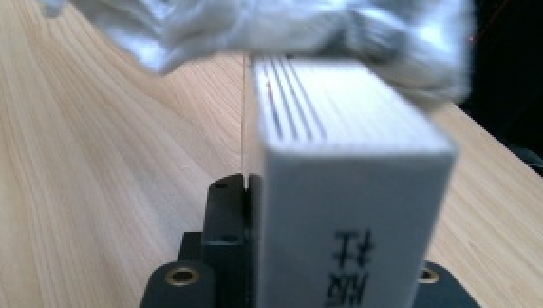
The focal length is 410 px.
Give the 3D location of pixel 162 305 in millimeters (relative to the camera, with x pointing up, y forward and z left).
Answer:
(-23, 61, 17)

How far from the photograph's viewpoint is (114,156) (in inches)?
9.97

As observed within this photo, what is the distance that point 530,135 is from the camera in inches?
67.80

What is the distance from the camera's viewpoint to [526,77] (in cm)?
148.4

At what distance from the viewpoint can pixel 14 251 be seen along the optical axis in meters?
0.186

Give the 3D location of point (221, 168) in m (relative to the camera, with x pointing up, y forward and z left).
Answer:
(-0.010, 0.281, 0.035)

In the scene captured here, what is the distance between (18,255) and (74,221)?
32 millimetres

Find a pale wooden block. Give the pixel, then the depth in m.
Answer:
(346, 227), 0.047 m

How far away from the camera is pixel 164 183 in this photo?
0.253 m

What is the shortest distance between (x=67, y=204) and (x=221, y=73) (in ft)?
0.636

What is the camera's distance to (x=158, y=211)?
235 mm

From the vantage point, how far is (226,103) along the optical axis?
33.9cm

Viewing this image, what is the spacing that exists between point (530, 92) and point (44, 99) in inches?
61.42

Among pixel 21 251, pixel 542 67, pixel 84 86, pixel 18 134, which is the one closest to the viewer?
pixel 21 251

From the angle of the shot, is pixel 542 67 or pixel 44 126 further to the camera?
pixel 542 67

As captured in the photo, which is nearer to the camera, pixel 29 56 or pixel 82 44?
pixel 29 56

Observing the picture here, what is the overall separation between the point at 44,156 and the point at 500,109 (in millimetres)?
1639

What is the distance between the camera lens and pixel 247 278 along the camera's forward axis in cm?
7.4
